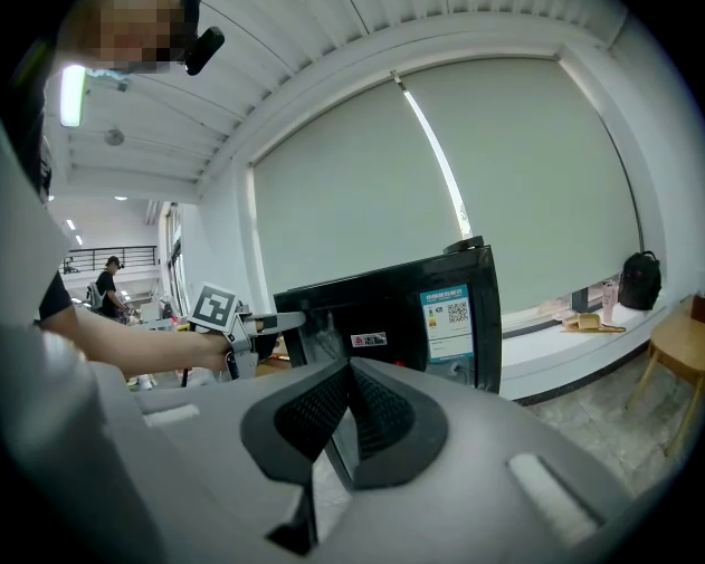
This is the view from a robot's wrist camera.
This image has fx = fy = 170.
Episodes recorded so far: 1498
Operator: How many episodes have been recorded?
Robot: 1498 episodes
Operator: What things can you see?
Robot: A black appliance with labels, gripper jaws, two people, a square marker, window blinds, a backpack and wooden furniture.
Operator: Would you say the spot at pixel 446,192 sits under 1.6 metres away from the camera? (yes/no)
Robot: yes
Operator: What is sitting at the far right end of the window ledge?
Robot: A black backpack
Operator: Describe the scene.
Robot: A wide fisheye view shows a bright room with white walls and large pale blinds over an arched window. A glossy black appliance with labels stands in front of the gripper, and a person on the left reaches toward it wearing a device with a square marker. Another person stands in the background, and a wooden table or chair is at the right.
